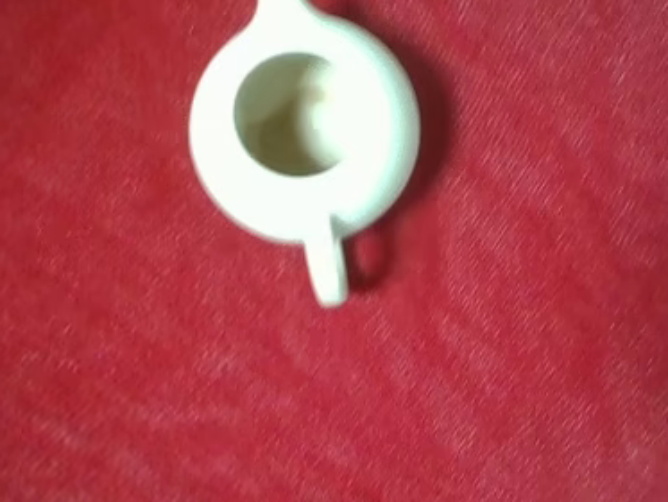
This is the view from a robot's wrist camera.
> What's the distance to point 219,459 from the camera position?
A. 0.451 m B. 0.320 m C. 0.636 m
A.
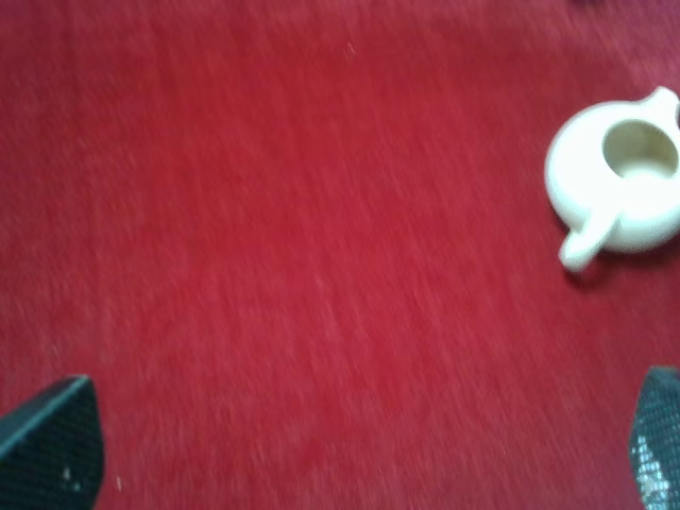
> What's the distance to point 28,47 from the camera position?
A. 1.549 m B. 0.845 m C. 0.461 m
C.
